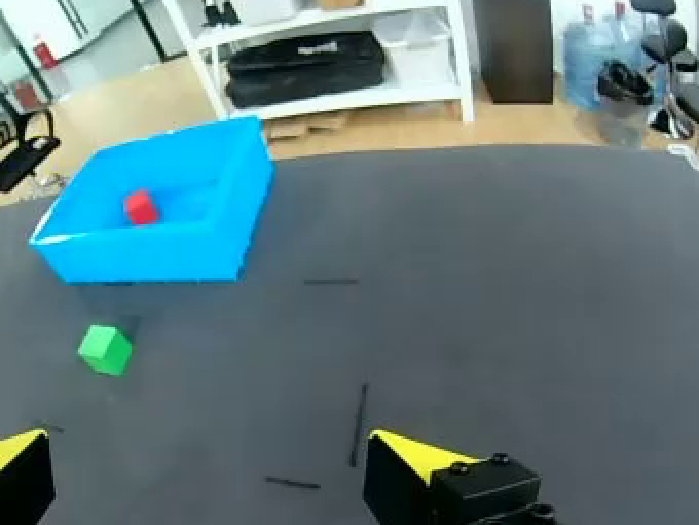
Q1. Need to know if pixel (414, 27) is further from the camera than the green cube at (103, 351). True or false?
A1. True.

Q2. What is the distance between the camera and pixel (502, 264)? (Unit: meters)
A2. 0.338

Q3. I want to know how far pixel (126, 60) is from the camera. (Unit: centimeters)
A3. 319.8

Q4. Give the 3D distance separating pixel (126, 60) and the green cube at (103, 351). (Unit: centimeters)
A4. 384.2

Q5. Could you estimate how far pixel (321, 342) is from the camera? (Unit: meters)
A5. 0.316

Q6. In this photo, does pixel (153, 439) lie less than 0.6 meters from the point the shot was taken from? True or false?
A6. True.

